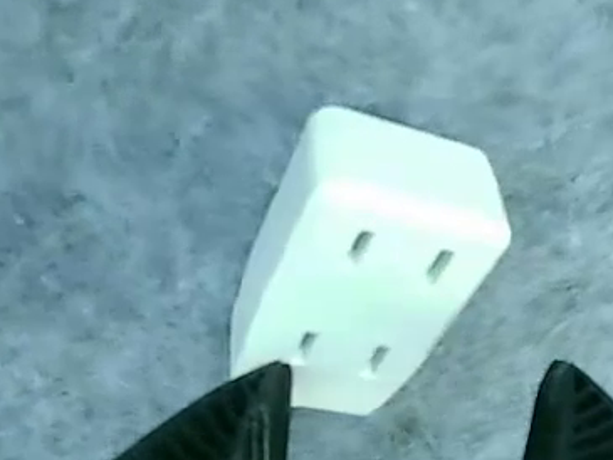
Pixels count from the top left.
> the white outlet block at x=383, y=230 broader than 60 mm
No
